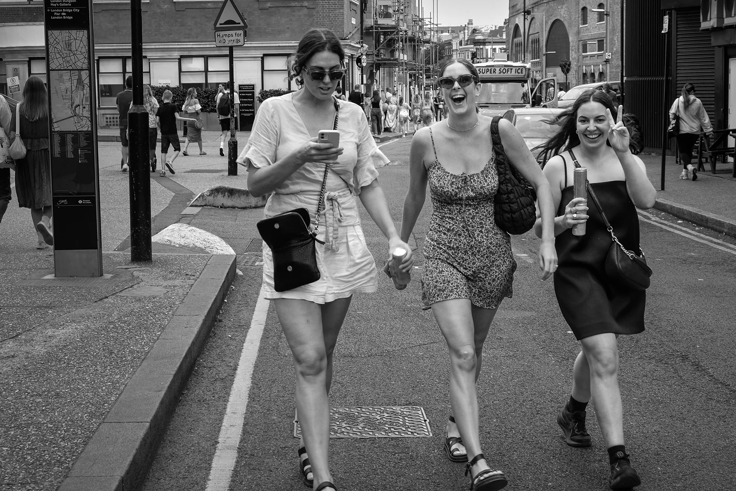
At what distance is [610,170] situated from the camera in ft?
15.5

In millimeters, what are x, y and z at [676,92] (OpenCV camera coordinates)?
(8009, -3970, 25531)

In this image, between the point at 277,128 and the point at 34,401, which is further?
the point at 34,401

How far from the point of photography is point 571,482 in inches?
176

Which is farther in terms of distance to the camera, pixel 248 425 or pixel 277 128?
pixel 248 425

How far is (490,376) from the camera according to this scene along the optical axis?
6.29 meters

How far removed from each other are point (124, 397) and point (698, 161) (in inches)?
695

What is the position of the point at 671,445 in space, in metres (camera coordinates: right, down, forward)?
(1.52, 1.00, 4.94)

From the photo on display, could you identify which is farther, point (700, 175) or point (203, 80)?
point (203, 80)

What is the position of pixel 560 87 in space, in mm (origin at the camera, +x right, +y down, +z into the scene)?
(14225, -11707, 72987)

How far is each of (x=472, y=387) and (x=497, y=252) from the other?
65cm

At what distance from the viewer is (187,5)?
145 feet

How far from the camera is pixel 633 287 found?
4578 mm

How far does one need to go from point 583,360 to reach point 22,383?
3.04 m

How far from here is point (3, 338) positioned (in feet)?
21.7

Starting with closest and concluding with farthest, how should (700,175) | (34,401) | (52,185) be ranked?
(34,401) < (52,185) < (700,175)

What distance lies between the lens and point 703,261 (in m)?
11.0

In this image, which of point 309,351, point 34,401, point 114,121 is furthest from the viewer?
point 114,121

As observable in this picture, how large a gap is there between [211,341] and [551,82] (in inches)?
1732

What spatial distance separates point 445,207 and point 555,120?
962 mm

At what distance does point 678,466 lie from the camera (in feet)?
15.3

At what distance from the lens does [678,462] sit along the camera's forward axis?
4702 mm

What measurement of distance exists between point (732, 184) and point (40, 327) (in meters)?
14.6
